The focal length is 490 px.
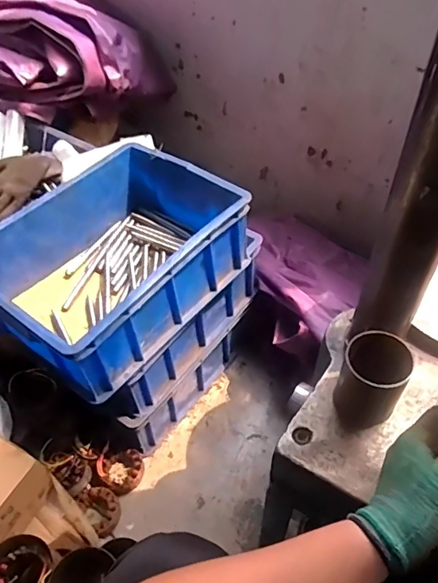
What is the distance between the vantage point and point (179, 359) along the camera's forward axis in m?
0.915

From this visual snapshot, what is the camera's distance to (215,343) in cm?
99.4

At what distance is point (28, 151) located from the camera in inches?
41.62

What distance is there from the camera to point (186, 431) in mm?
1002

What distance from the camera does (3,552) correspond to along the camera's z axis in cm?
63.8

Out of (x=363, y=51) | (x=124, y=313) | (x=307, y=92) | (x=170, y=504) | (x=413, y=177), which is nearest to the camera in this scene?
(x=413, y=177)

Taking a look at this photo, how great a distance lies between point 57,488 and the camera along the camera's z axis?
0.804 m

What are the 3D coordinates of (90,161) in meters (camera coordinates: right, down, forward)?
(-0.230, -0.227, 0.933)

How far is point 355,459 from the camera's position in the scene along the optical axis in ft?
1.661

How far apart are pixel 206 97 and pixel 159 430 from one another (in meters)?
0.794

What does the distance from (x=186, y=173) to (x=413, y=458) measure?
2.127ft

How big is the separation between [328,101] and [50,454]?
35.70 inches

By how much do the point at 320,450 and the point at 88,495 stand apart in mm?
551

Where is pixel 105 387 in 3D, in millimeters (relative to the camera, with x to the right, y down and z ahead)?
(-170, 146, 733)

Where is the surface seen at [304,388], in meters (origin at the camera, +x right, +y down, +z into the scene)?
(0.105, 0.121, 0.593)

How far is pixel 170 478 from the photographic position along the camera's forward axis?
3.067 ft

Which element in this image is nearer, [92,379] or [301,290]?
[92,379]

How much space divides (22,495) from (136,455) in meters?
0.244

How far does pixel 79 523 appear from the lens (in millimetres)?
805

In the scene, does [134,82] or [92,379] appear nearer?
[92,379]

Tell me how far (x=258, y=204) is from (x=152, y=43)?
437 millimetres

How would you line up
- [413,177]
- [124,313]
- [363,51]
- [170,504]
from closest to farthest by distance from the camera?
1. [413,177]
2. [124,313]
3. [170,504]
4. [363,51]

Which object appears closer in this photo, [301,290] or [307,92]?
[301,290]
